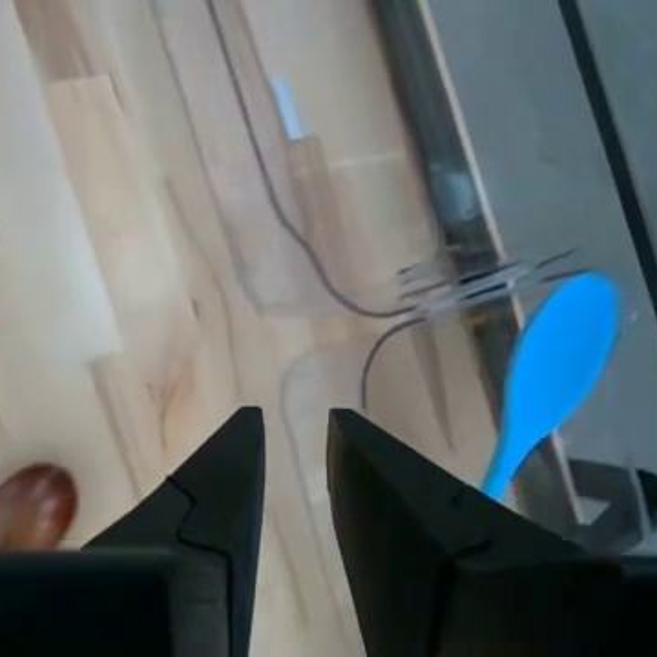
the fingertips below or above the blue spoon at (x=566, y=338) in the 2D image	Below.
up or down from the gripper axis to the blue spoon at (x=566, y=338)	Down.
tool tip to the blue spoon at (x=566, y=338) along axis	7 inches.
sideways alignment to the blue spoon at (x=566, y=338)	Right: 6 inches.
